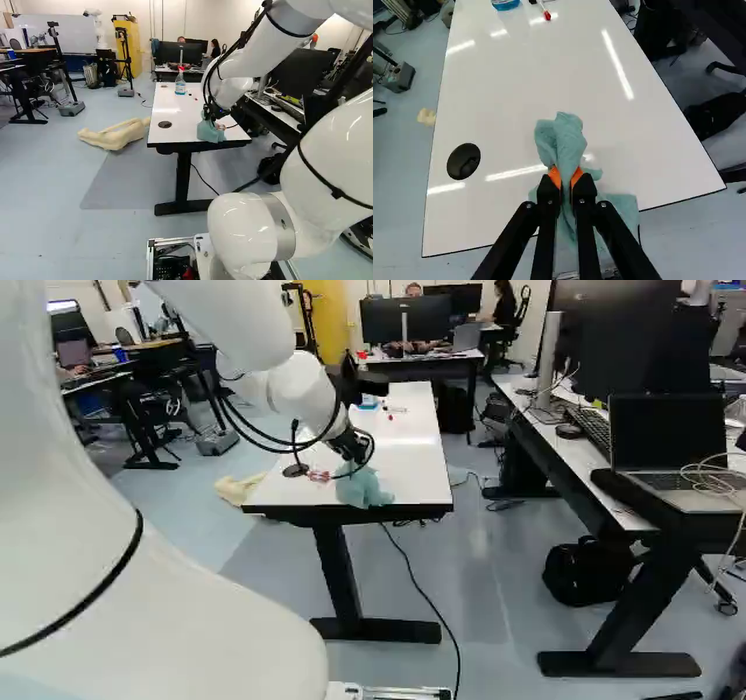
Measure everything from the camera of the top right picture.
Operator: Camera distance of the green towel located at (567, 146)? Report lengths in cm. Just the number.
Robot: 15.2
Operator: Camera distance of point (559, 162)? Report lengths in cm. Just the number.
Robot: 14.9
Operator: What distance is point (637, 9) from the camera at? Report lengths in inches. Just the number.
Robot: 61.5
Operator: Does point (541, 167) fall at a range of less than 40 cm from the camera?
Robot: Yes
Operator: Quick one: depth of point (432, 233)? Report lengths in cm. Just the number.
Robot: 26.2
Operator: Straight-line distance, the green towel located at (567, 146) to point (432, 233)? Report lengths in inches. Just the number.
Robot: 13.0
